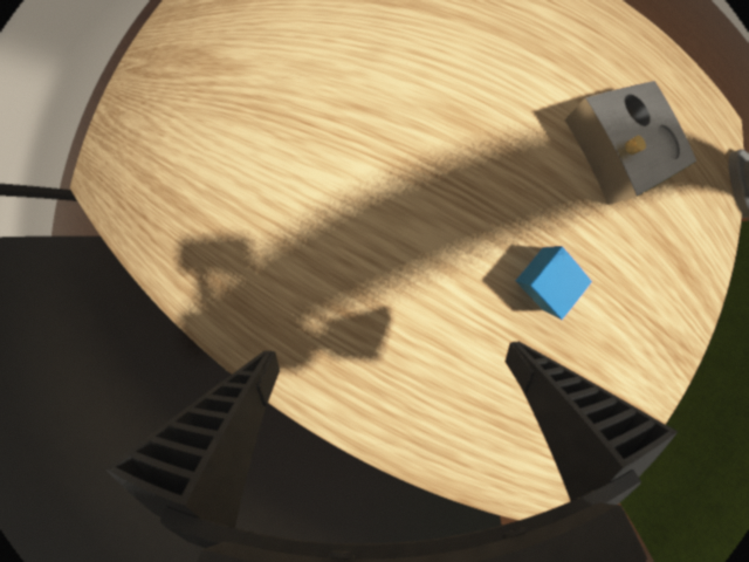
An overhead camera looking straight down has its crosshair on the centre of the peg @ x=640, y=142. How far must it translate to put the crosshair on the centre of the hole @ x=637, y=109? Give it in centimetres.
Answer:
4
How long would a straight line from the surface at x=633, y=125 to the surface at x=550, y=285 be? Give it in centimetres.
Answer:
15
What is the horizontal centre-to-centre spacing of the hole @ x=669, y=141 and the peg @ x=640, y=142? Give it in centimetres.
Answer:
6
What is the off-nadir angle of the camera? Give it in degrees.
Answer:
12
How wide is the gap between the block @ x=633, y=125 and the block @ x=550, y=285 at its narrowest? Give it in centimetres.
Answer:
7
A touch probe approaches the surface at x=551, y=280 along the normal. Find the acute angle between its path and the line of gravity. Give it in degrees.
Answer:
0
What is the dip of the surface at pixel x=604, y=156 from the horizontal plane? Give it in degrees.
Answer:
90
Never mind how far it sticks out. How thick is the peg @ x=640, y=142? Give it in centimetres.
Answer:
1
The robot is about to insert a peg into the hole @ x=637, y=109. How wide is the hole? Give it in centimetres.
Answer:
3
